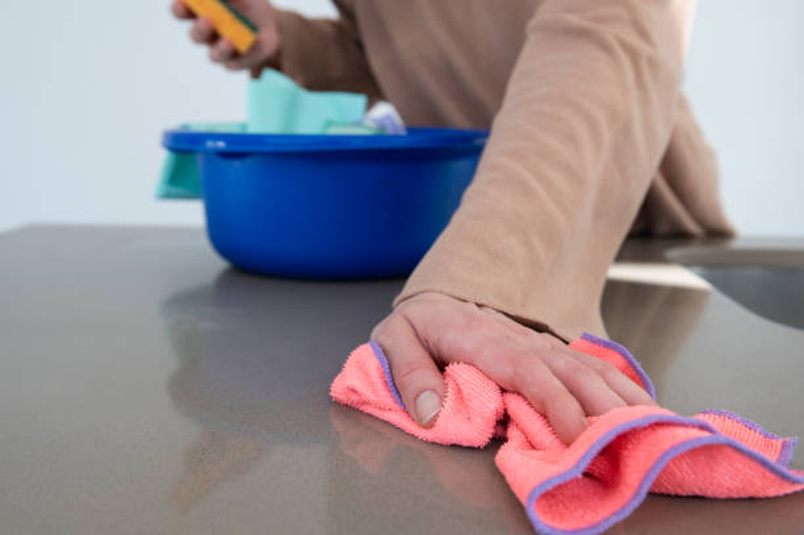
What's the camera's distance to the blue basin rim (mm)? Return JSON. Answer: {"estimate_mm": 1159}
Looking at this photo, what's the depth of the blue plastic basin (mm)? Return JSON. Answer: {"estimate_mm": 1209}
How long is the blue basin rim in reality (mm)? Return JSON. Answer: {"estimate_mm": 337}
